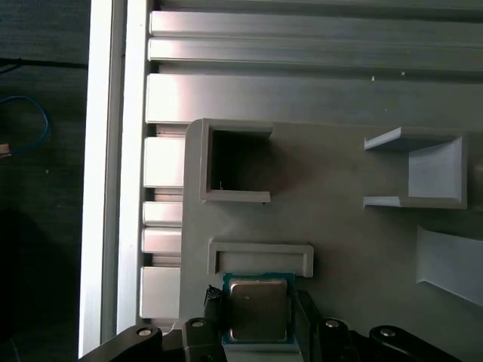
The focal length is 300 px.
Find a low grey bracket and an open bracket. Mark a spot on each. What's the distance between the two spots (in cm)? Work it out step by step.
Low grey bracket: at (261, 259), depth ≈ 16.7 cm
Open bracket: at (423, 173), depth ≈ 16.5 cm
Offset in the image plane ≈ 10.3 cm
Depth offset = 16.7 − 16.5 = 0.2 cm
Straight-line distance = √(offset in the image plane² + depth offset²) = √(10.3² + 0.2²) = 10.3 cm
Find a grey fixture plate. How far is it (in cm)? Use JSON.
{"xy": [355, 248], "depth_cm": 17.7}
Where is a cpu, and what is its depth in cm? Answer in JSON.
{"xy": [258, 308], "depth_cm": 14.9}
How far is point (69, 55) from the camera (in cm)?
103.7
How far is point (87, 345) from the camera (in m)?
0.180
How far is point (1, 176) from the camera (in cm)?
101.8
